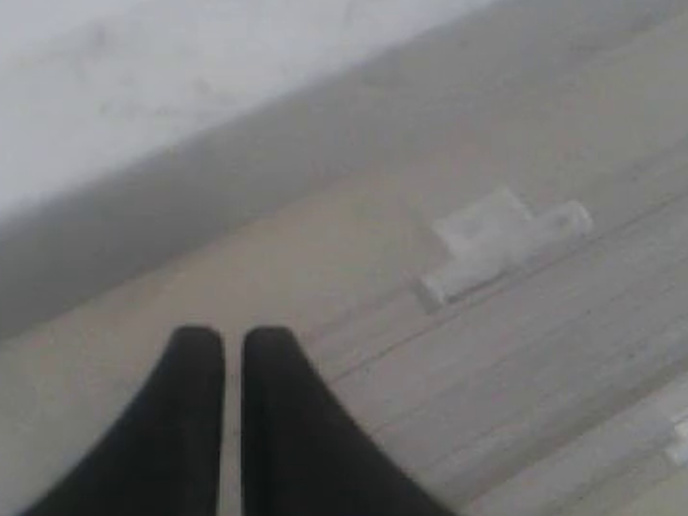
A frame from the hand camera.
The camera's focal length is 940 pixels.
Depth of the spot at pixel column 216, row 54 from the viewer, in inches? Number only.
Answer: 3.8
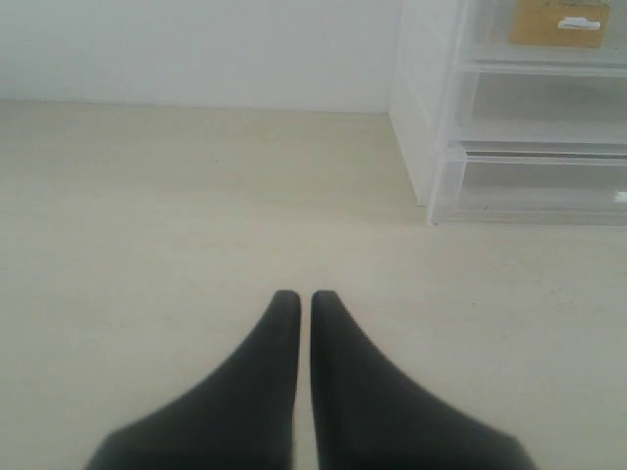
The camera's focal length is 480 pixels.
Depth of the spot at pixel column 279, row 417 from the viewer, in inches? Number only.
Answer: 2.4
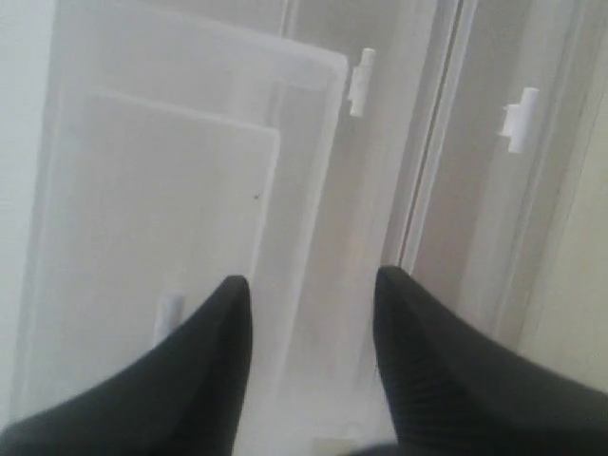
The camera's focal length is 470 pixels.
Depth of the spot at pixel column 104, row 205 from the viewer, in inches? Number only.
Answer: 8.7
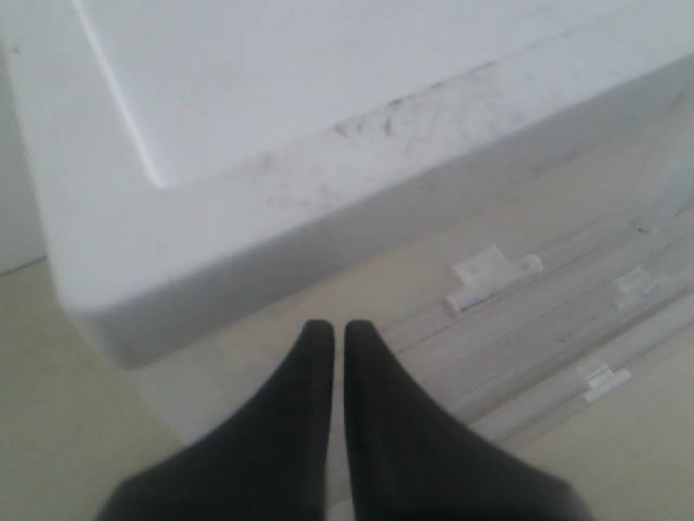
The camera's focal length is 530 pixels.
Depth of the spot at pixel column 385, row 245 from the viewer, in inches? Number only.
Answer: 4.3
